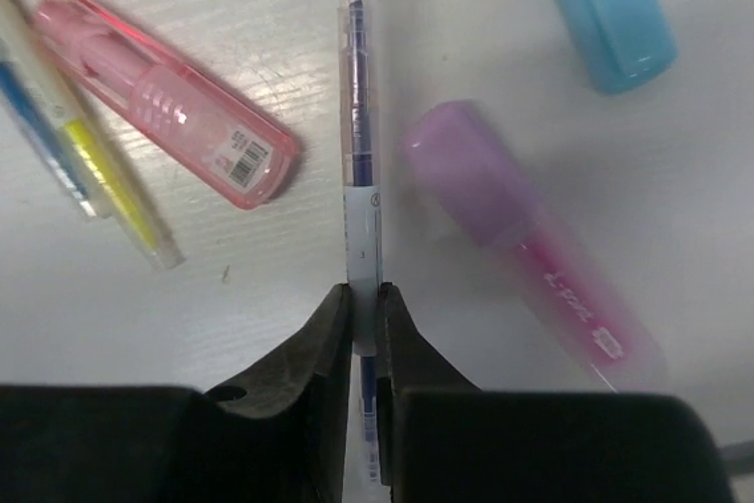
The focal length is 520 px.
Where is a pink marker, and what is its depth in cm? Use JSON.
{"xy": [202, 124], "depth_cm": 15.1}
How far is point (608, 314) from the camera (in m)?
0.162
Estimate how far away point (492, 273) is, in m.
0.172
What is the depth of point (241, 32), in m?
0.156
